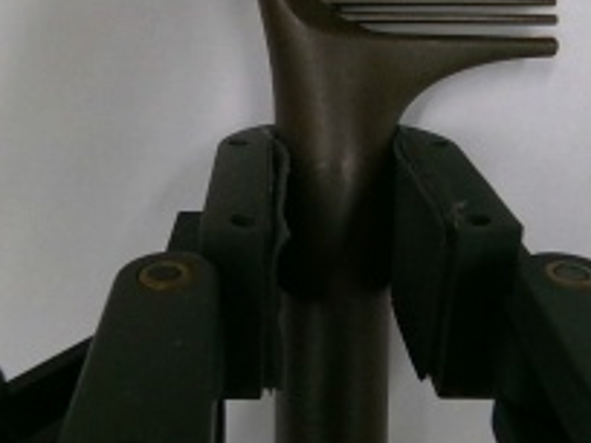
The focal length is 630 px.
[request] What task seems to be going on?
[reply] Gripping or picking up a comb
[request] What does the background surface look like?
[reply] It is a plain, pale grey surface with no visible pattern.
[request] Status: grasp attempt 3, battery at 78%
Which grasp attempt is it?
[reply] Attempt 3
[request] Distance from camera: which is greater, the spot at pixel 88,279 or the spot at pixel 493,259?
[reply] The spot at pixel 88,279
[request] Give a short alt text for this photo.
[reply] Dark brown comb between black gripper jaws
